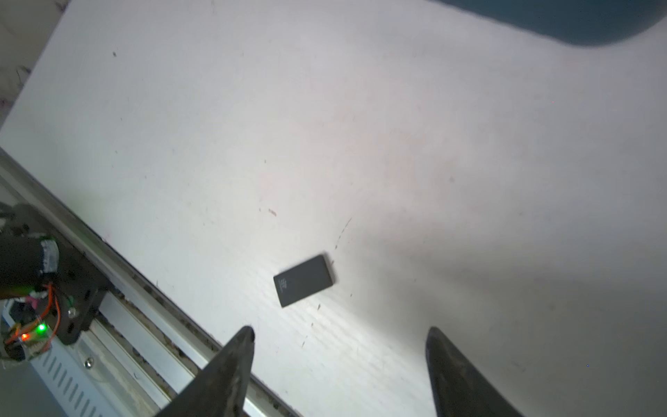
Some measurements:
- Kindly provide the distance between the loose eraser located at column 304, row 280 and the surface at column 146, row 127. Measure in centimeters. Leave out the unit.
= 26.5
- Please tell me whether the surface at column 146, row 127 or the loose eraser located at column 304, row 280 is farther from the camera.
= surface at column 146, row 127
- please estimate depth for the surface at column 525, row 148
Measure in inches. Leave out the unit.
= 6.7
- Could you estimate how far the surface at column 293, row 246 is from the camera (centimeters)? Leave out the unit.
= 20.5
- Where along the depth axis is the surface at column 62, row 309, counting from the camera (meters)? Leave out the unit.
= 0.242
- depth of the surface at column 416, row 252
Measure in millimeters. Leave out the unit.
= 178
